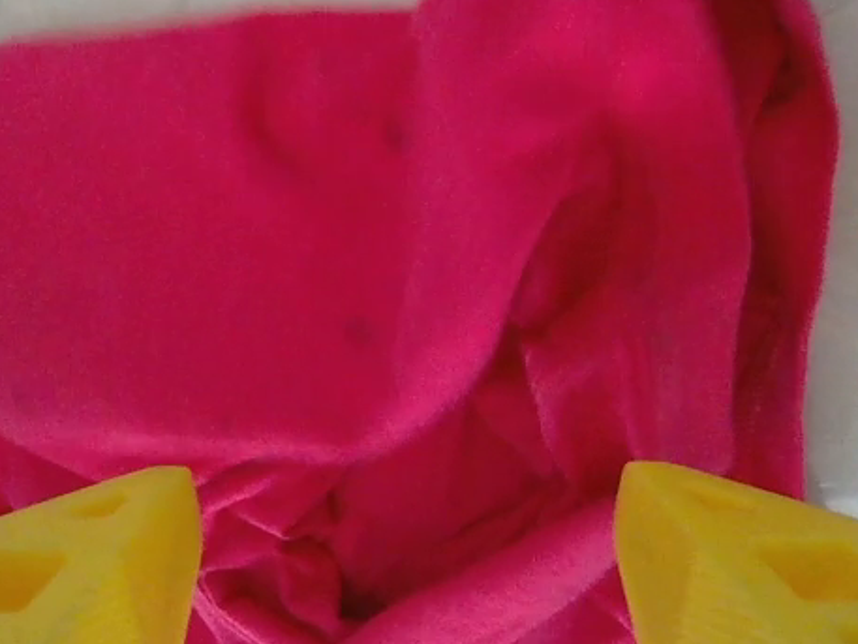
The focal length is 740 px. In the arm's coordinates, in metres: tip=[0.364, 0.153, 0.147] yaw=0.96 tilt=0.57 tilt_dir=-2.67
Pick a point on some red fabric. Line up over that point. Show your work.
Red fabric: pixel (398, 271)
Where the gripper would land: (613, 291)
Gap right in the image ≈ -0.068 m
Gap up in the image ≈ -0.006 m (measured parallel to the ground, though from here the point appears above the landing spot)
Image right, in the arm's axes = (cos(yaw), sin(yaw)) = (cos(0.96), sin(0.96)) = (0.574, 0.819)
Image up, in the arm's axes = (-sin(yaw), cos(yaw)) = (-0.819, 0.574)
Move = gap right × image right + gap up × image up = -0.068 × (0.574, 0.819) + (-0.006) × (-0.819, 0.574) = (-0.034, -0.059) m
Goal = tip + move = (0.364, 0.153) + (-0.034, -0.059) = (0.330, 0.094) m
Length of the move = √((-0.034)² + (-0.059)²) = 0.068 m
Already lined up (within 0.02 m)? 0.068 ≥ 0.02, so no
